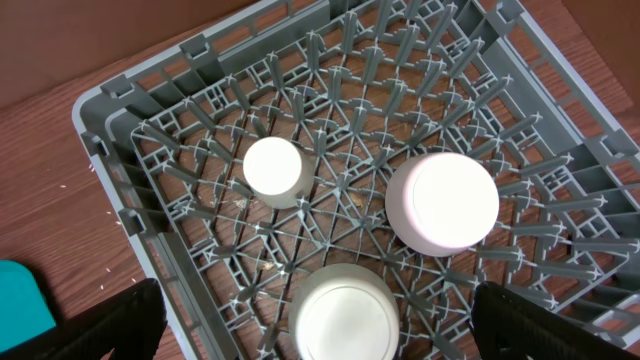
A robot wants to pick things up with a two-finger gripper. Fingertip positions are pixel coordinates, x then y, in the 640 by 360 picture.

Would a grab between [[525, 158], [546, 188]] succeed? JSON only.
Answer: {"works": false, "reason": "misses"}

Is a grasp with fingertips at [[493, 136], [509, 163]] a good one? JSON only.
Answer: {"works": false, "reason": "misses"}

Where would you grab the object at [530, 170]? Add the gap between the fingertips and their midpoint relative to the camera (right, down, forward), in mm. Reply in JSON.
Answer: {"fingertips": [[538, 153], [552, 179]], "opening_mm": 35, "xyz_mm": [271, -15, 381]}

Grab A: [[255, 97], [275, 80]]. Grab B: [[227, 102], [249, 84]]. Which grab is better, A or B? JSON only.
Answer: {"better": "B", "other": "misses"}

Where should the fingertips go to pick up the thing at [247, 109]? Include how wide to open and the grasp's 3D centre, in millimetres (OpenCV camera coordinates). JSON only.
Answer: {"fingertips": [[229, 103], [250, 87]], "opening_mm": 34, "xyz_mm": [-98, -106, 414]}

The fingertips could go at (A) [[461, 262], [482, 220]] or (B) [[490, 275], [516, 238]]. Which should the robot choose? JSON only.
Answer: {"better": "B", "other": "misses"}

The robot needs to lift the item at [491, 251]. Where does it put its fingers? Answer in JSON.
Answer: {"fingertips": [[496, 236], [500, 269]]}

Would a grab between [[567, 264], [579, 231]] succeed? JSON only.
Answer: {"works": false, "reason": "misses"}

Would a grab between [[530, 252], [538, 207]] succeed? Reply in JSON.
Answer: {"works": true}

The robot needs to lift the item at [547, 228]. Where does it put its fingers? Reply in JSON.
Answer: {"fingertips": [[532, 245], [547, 217]]}

